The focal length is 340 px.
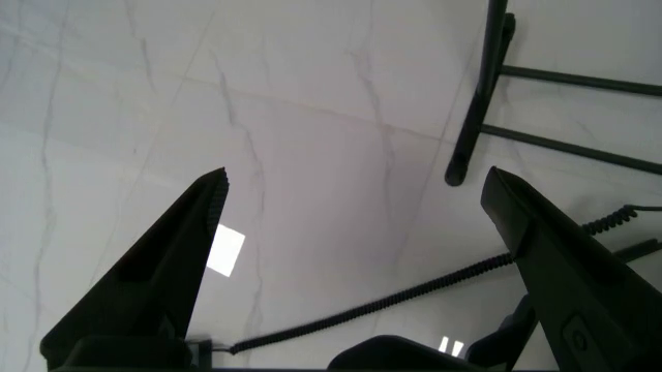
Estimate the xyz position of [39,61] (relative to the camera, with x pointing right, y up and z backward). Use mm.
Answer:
(-1082, 474, -1251)

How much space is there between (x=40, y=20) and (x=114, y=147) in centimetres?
76.4

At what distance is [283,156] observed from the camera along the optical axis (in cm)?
85.8

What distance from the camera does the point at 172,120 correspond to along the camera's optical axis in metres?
0.995

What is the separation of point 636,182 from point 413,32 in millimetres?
566

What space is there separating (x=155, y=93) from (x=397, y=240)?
2.813 feet

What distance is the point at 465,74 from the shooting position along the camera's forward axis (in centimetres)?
76.8

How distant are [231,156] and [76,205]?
0.552m

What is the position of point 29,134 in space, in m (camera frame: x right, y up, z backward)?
(-1.047, 0.185, -1.169)

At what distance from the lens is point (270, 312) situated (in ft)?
2.555

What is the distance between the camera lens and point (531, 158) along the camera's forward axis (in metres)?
0.688

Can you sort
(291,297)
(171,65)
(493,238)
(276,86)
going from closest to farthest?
(493,238), (291,297), (276,86), (171,65)

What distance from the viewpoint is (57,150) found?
1111 millimetres

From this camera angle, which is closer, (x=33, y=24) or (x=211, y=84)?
(x=211, y=84)

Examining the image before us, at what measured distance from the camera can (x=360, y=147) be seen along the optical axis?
0.804 metres

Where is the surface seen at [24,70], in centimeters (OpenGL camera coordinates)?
(-115.1, 44.3, -126.5)

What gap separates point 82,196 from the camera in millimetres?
1032

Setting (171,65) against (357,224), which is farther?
(171,65)

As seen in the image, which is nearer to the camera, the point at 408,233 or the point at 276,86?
the point at 408,233

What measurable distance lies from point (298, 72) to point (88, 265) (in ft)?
2.678

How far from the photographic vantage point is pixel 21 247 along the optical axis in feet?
3.478

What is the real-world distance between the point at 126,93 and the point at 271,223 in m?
0.692

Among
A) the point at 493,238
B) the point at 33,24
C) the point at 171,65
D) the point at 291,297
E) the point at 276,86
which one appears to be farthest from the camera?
the point at 33,24
